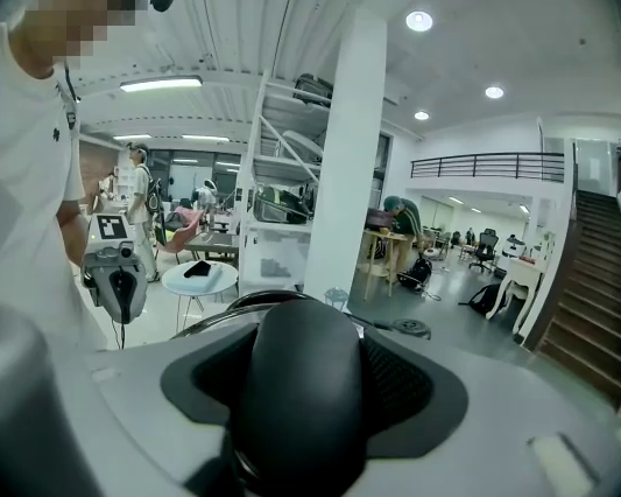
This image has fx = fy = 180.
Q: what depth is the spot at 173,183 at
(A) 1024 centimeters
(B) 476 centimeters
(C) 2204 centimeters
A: B
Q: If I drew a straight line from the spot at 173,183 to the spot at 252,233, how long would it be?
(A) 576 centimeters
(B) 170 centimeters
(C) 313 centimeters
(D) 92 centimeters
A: A
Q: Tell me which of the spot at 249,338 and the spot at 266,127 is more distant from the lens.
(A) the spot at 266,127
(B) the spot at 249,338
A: A
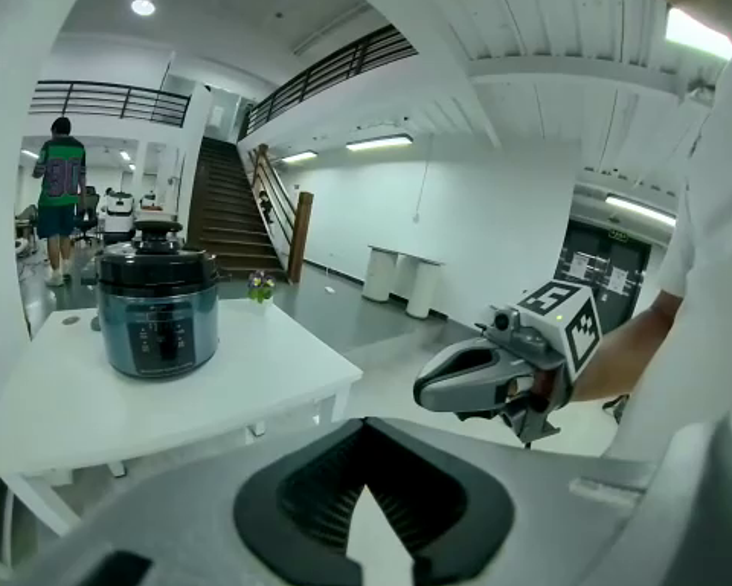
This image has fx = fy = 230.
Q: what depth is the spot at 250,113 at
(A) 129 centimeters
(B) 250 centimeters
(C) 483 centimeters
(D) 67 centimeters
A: C
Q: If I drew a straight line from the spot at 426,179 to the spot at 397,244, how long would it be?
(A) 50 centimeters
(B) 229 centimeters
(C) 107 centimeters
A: C
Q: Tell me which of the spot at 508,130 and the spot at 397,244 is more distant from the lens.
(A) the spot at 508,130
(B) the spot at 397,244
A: B
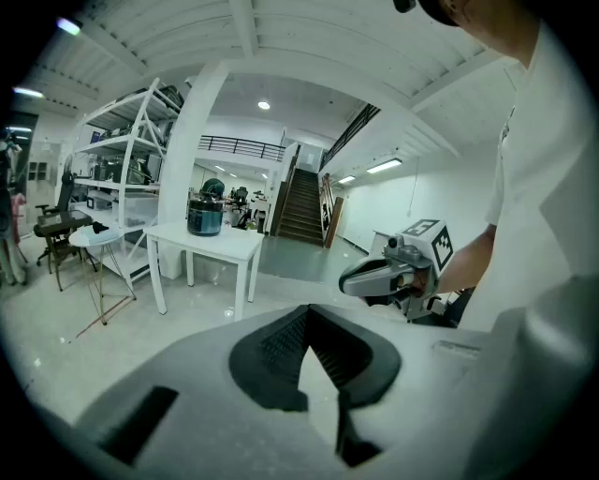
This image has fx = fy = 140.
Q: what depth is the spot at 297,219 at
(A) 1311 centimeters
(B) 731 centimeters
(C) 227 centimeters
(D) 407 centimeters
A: D
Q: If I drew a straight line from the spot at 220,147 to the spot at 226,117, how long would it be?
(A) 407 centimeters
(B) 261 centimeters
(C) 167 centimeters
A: C
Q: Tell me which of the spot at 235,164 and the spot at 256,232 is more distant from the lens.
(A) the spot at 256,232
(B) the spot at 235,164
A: B
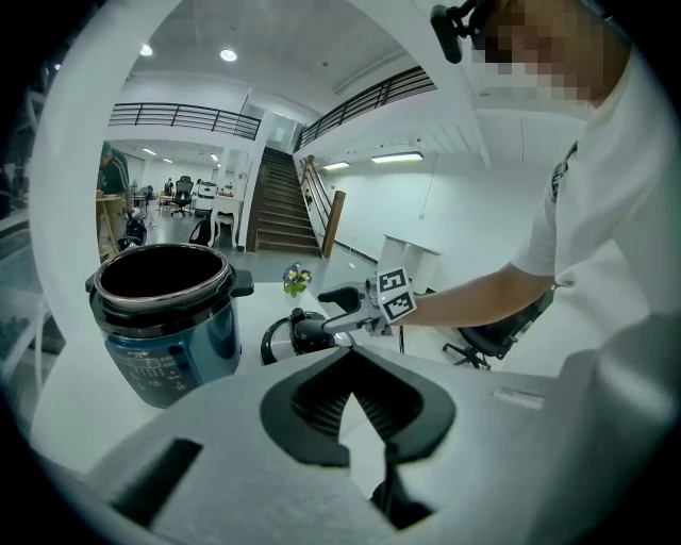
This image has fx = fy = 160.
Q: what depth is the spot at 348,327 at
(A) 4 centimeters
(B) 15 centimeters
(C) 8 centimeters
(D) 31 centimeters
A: D
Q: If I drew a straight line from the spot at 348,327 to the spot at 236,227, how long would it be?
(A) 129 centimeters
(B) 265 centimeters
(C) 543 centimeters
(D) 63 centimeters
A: B
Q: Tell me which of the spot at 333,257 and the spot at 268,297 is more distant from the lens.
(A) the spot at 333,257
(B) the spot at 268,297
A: A
